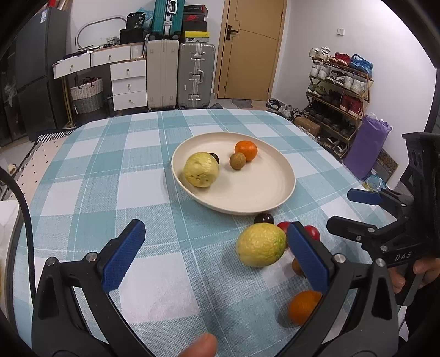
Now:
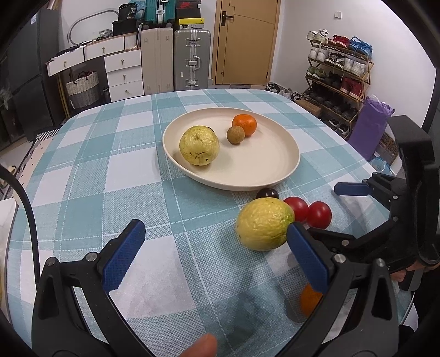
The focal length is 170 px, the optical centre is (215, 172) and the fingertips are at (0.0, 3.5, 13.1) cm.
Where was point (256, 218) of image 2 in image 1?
[254, 241]
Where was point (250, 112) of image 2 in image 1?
[252, 137]
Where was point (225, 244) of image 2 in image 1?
[226, 260]
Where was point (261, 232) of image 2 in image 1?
[257, 252]
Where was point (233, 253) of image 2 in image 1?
[233, 268]
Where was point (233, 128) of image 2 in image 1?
[236, 154]
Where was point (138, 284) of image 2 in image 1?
[149, 293]
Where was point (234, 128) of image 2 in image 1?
[236, 155]
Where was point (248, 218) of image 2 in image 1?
[247, 241]
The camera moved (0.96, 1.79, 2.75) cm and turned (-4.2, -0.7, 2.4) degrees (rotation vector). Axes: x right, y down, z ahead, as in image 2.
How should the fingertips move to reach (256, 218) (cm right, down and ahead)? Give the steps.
Same point in image 1: (254, 241)
Lens distortion: small
With the camera's turn undone = (254, 241) rotated by (4.2, 0.7, -2.4) degrees = (258, 225)
Shift in y = 225 - 218 = 7 px, too small to triangulate
Estimated depth ≈ 13.8 cm
Right of the camera ≈ 3.5 cm
Down from the camera ≈ 4.0 cm
From the fingertips = (right, down, depth) - fingertips = (3.5, 4.0, 13.8) - (0.0, 3.5, 13.1) = (3.5, 0.5, 0.7) cm
Would closing now pinch that exact spot? maybe
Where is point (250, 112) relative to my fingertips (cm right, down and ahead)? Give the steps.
Same point in image 1: (252, 137)
Lens distortion: too large to triangulate
Estimated depth ≈ 33.2 cm
Right of the camera ≈ 7.3 cm
Down from the camera ≈ -12.4 cm
From the fingertips = (right, down, depth) - fingertips = (7.3, -12.4, 33.2) - (0.0, 3.5, 13.1) = (7.3, -15.9, 20.1) cm
Would closing now pinch that exact spot? no
